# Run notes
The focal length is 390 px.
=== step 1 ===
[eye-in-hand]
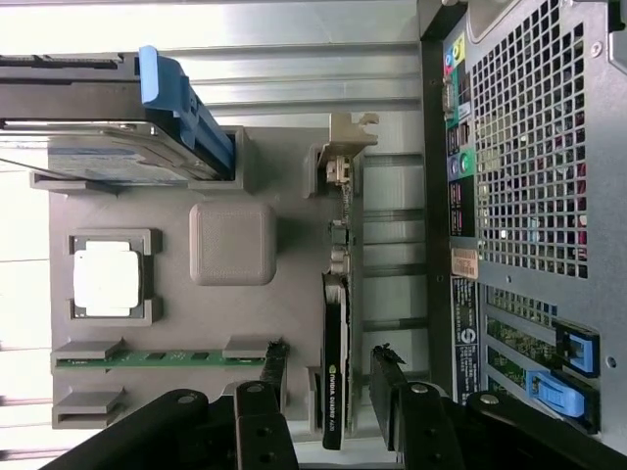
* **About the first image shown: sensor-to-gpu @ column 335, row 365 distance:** 0.20 metres
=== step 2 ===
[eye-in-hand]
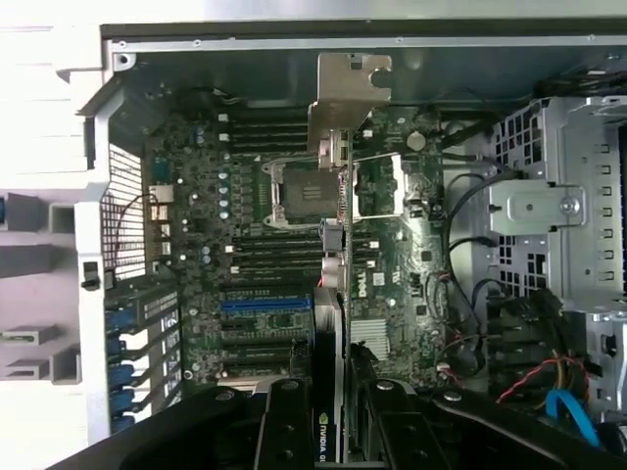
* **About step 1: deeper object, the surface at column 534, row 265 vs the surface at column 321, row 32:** the surface at column 321, row 32
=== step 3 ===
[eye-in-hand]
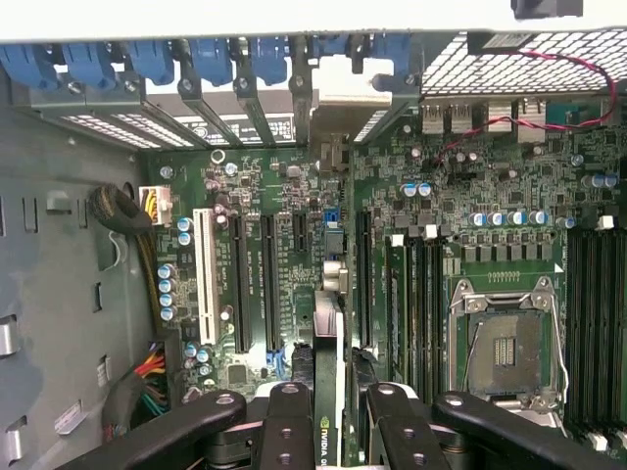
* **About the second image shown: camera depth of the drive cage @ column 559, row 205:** 0.34 metres
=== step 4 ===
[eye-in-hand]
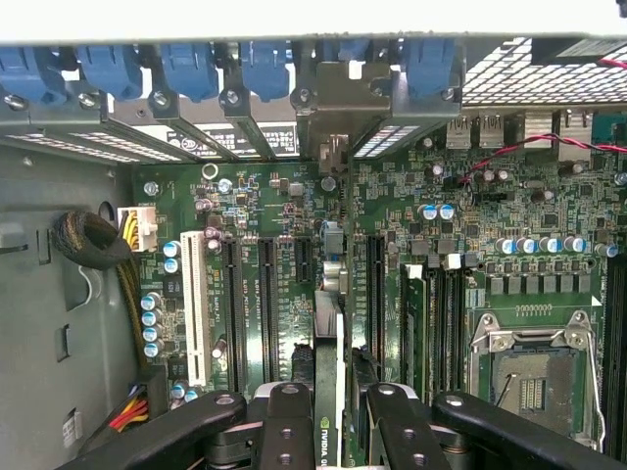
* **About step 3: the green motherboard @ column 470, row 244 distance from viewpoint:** 0.26 metres
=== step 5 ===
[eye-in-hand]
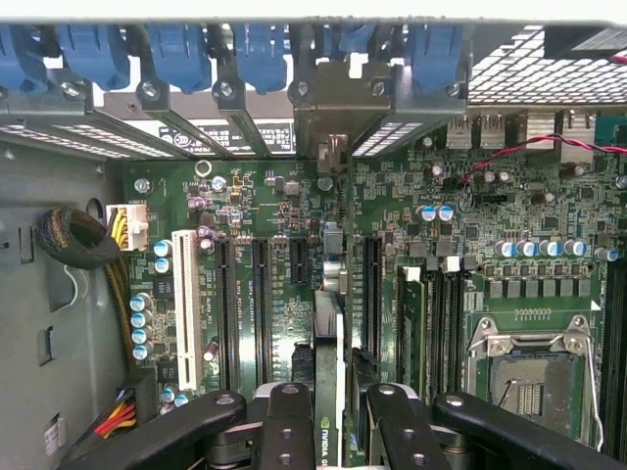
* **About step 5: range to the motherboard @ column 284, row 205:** 0.21 metres
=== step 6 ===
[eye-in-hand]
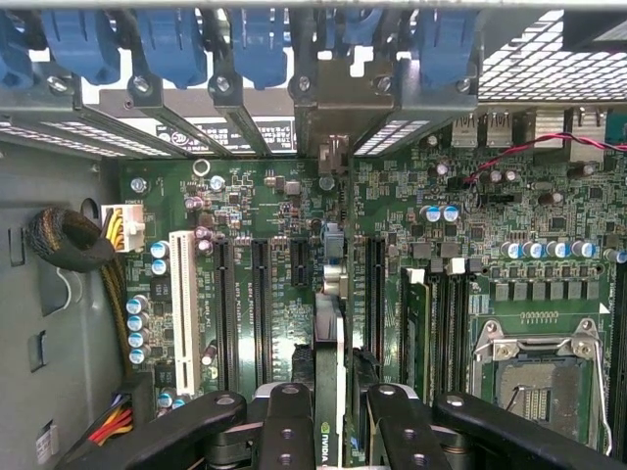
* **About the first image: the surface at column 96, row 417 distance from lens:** 0.25 metres
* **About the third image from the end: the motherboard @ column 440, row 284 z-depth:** 0.22 metres
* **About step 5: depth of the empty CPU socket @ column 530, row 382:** 0.23 metres
